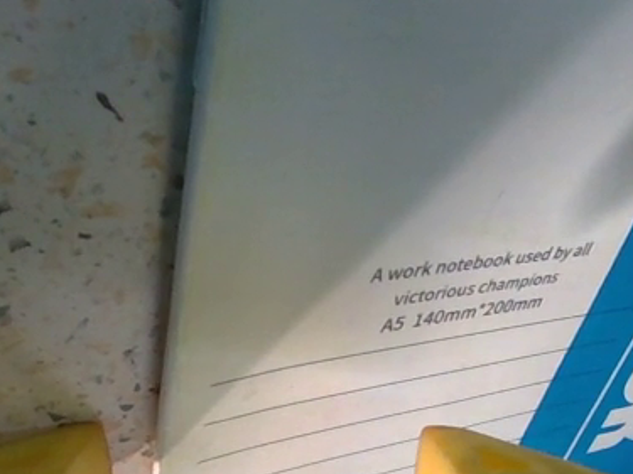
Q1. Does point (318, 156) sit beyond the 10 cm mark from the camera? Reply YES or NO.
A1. NO.

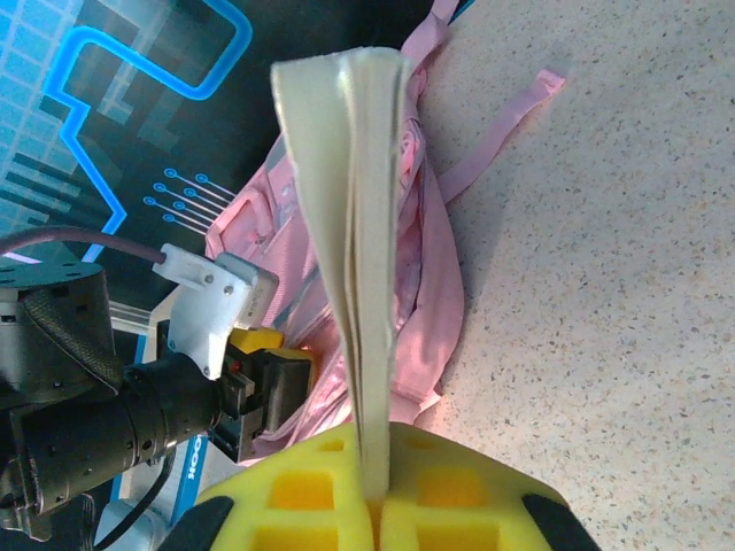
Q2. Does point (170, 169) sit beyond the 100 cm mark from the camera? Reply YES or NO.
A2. NO.

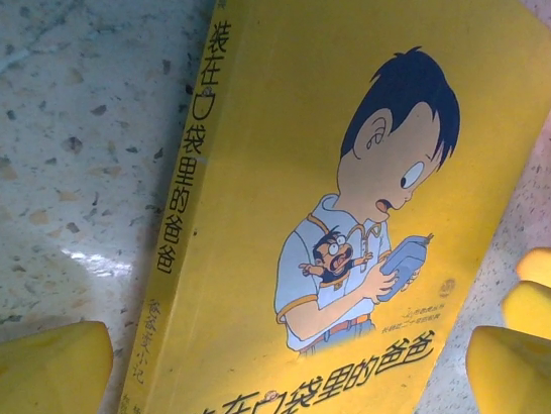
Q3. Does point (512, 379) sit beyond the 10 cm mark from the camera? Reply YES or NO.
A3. NO.

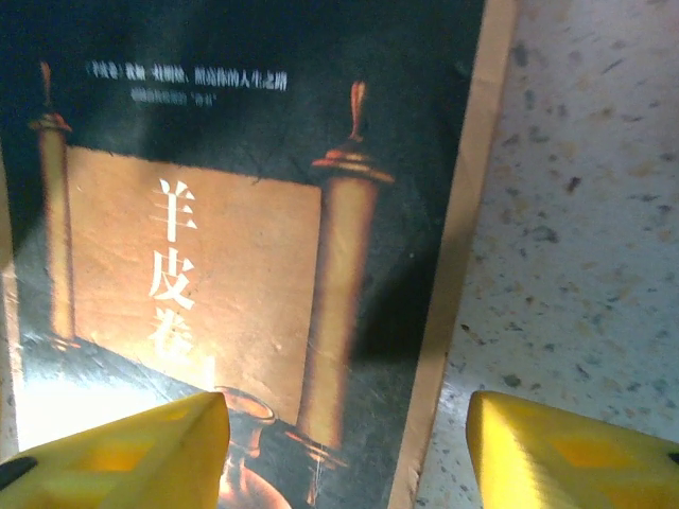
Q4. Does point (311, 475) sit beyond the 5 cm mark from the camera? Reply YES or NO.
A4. YES.

